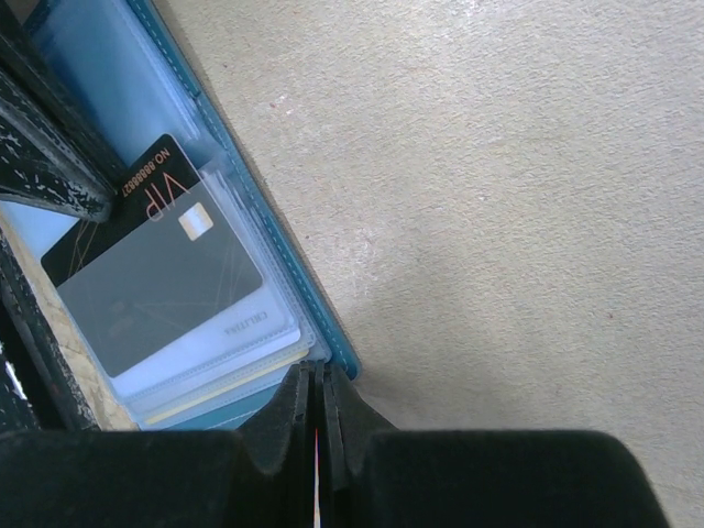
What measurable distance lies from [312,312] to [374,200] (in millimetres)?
39

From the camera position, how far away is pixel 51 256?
0.567 feet

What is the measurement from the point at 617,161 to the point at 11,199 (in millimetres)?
168

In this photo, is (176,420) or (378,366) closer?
(378,366)

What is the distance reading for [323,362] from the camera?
13.7 centimetres

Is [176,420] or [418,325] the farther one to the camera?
[176,420]

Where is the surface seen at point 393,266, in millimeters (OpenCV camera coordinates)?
(12, 1, 141)

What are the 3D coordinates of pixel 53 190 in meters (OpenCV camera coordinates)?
(-0.091, -0.022, 0.140)

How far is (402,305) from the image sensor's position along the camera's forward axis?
14.3 centimetres

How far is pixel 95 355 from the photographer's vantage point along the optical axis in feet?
0.59

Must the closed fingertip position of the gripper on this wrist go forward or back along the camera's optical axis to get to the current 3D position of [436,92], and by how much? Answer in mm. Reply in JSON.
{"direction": "back", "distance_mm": 20}

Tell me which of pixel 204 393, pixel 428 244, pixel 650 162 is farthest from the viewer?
pixel 204 393

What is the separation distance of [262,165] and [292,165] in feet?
0.03

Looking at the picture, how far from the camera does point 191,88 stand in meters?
0.14

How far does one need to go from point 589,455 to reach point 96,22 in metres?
0.17

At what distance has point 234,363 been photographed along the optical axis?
0.16 meters

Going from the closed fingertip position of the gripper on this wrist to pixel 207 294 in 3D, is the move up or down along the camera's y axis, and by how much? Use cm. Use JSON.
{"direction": "up", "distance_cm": 2.8}

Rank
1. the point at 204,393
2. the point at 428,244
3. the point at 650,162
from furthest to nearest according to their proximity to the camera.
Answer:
the point at 204,393 > the point at 428,244 > the point at 650,162

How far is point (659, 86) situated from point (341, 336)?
4.06 inches

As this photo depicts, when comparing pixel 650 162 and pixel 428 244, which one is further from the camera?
pixel 428 244

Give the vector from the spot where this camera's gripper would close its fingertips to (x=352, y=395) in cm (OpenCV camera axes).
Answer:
(1.1, -0.8, -3.8)

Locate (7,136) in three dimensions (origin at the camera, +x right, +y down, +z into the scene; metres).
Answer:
(-0.095, -0.035, 0.125)

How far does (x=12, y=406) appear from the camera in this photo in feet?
0.72

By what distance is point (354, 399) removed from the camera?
0.10 m

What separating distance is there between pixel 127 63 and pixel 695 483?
0.20m

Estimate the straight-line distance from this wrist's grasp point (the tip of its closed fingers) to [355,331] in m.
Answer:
0.02

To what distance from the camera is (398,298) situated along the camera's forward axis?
0.14 metres
